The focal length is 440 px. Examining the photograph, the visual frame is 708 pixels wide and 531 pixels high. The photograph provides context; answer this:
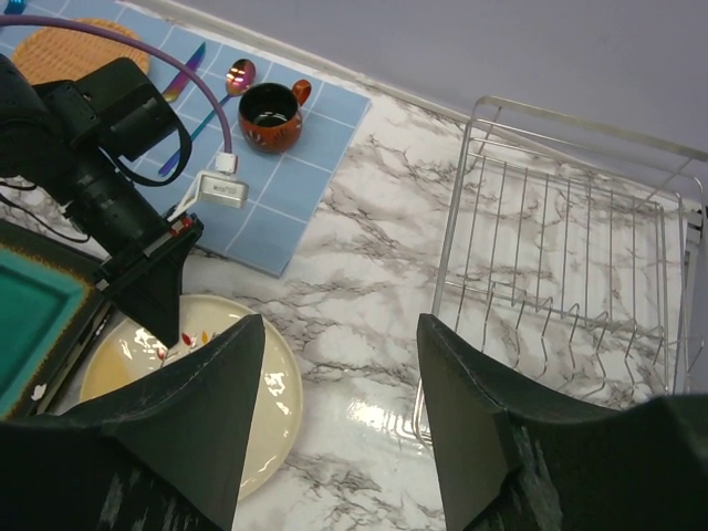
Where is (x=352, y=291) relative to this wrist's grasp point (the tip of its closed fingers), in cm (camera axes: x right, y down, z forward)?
(0.1, 0.9, 37.4)

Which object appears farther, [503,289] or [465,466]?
[503,289]

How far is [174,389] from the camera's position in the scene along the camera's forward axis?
8.5 cm

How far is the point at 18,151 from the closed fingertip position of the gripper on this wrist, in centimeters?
28.8

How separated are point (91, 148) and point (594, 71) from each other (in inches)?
21.31

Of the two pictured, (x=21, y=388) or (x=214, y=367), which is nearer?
(x=214, y=367)

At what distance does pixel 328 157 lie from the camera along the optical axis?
1.930ft

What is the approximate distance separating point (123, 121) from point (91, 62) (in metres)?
0.355

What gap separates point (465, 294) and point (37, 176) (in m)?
0.441

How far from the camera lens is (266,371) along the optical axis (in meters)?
0.476

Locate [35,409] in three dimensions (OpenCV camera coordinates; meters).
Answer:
(-0.313, 0.138, 0.418)

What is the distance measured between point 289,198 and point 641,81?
0.441 meters

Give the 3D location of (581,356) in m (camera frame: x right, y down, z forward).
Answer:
(0.269, 0.107, 0.517)

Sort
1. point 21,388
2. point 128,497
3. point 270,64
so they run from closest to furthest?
point 128,497
point 21,388
point 270,64

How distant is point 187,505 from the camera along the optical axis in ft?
0.273

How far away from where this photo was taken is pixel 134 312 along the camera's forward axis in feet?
1.287

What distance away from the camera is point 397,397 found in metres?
0.482

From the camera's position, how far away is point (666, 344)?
1.730 feet

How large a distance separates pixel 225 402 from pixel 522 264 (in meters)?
0.513

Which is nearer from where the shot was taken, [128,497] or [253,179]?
[128,497]

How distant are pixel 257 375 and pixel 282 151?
48.3cm

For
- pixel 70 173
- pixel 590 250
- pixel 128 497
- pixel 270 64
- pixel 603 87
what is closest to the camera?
pixel 128 497

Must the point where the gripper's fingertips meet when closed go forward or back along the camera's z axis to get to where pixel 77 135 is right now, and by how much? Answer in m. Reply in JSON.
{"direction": "forward", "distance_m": 0.181}

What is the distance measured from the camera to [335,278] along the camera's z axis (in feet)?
1.729

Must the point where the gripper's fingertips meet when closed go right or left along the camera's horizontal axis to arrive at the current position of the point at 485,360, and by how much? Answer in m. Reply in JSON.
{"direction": "right", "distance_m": 0.036}

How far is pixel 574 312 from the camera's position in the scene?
53.7cm

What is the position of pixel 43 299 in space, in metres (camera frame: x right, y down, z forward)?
(-0.341, 0.034, 0.467)
